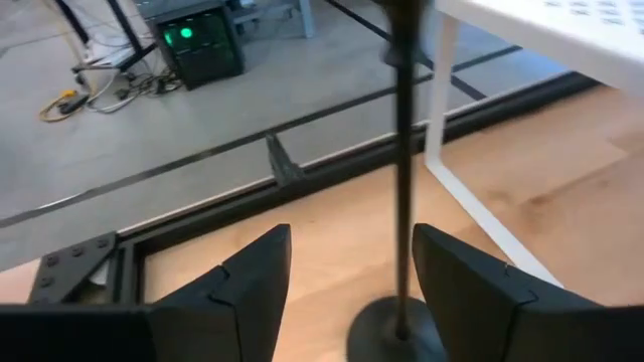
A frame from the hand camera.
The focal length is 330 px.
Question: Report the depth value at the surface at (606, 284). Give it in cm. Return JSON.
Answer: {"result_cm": 22.2}

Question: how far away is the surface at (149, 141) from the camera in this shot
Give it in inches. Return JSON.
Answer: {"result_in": 80.6}

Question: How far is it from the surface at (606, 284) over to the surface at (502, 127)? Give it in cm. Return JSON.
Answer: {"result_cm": 18.9}

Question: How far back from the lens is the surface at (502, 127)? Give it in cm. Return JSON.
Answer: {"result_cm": 35.7}

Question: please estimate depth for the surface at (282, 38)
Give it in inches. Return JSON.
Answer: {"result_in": 116.0}

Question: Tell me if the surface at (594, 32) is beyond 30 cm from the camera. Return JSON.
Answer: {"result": false}

